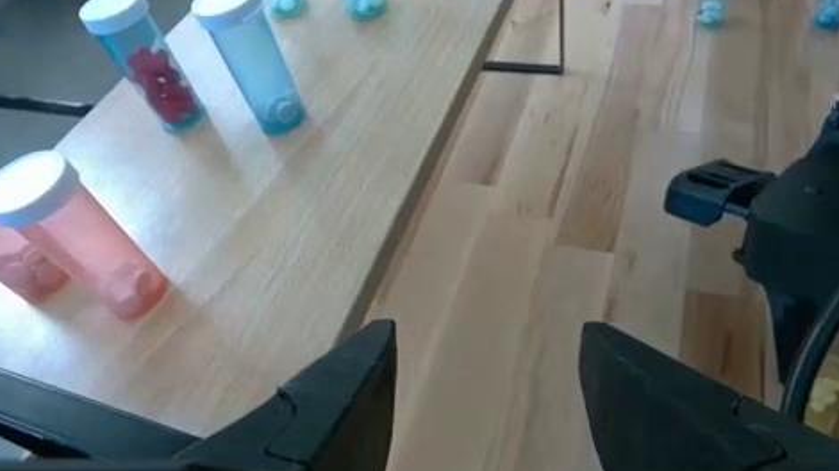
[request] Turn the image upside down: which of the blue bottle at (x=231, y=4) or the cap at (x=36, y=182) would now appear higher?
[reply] The cap.
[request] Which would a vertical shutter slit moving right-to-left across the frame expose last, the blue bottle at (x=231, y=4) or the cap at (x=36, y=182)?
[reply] The cap.
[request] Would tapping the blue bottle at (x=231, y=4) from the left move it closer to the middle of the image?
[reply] Yes.
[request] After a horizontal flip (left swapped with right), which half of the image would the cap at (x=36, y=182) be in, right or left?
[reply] Right.
